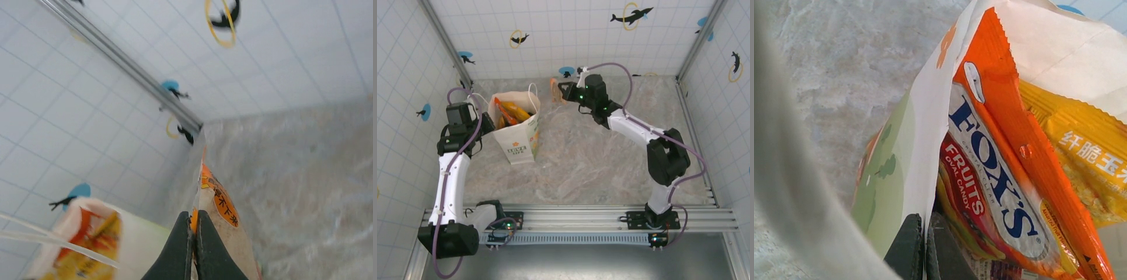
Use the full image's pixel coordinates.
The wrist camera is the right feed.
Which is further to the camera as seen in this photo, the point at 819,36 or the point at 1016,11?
the point at 819,36

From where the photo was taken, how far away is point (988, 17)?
134mm

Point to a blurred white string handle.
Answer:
[757, 134]

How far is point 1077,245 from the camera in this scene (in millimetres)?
124

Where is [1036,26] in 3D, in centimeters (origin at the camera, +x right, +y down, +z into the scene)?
(5.0, -5.9, 15.4)

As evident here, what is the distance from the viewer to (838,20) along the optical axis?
0.391m

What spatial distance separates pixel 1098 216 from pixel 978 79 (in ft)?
0.311

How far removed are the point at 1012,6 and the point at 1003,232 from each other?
4.39 inches

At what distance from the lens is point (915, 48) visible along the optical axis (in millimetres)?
431

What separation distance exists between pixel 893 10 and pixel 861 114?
7.32 inches

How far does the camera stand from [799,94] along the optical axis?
33.6 centimetres

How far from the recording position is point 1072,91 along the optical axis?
0.191m

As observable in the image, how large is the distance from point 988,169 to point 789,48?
0.320 metres

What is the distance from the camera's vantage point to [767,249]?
0.905 feet

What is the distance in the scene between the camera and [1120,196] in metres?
0.147

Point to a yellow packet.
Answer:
(1107,167)

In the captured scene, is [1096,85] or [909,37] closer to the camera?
[1096,85]

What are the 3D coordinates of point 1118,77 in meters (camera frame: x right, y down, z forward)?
(0.108, -0.038, 0.182)

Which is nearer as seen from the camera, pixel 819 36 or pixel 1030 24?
pixel 1030 24
